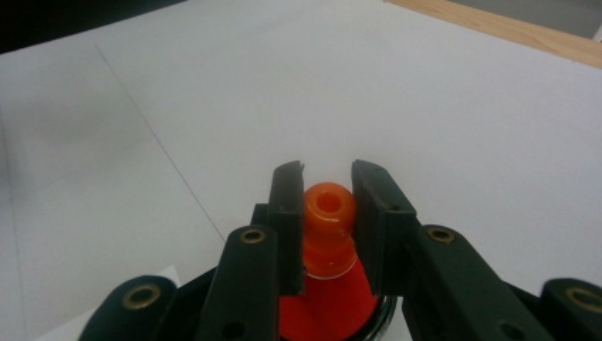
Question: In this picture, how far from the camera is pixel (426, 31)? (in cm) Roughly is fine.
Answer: Approximately 30 centimetres.

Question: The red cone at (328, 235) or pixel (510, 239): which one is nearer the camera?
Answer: The red cone at (328, 235).

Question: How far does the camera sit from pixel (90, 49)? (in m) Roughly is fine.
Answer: Approximately 0.33 metres.

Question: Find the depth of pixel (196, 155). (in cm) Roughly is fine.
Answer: Approximately 21 centimetres.

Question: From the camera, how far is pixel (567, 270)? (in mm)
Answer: Approximately 138 millimetres.

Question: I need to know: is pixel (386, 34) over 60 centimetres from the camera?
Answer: No.

